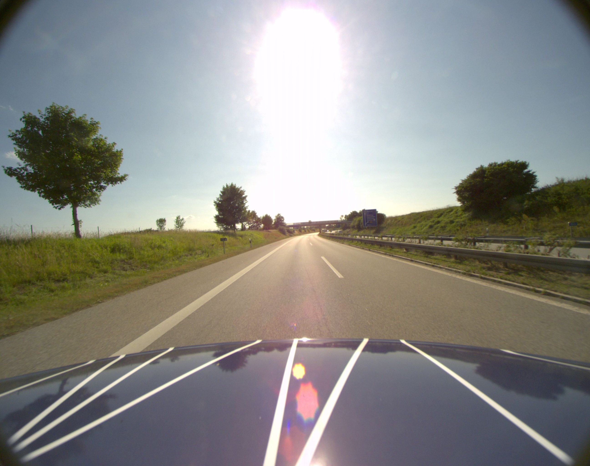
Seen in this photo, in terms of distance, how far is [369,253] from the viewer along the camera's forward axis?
1506 cm

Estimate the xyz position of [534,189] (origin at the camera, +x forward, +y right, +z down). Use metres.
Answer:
(26.42, 30.33, -5.88)

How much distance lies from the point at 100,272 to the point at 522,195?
137ft

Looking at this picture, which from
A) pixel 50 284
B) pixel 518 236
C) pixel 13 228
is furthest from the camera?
pixel 518 236

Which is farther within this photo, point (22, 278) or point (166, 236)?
point (166, 236)

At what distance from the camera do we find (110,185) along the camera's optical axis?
13011mm

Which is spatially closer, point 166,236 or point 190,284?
point 190,284

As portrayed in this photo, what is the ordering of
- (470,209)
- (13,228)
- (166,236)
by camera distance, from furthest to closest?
1. (470,209)
2. (166,236)
3. (13,228)

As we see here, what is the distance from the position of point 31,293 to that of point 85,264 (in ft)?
9.64

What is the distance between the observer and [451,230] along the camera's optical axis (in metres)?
32.1

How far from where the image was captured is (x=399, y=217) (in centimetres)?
5971

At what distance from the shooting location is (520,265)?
19.6ft

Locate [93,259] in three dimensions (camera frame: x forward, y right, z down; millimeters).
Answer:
(9693, -9486, 1125)

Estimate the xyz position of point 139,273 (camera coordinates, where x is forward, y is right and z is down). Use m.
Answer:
(10.64, -8.05, 1.98)

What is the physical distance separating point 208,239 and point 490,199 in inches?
1454

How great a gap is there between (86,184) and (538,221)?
124 feet

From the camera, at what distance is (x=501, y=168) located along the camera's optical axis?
2691 centimetres

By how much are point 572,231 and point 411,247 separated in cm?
1803

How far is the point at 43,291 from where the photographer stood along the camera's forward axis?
22.9 ft

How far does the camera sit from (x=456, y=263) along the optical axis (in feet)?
27.7

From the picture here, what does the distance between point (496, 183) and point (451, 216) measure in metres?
9.61

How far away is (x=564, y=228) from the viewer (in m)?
18.4

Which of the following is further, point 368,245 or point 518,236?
point 518,236
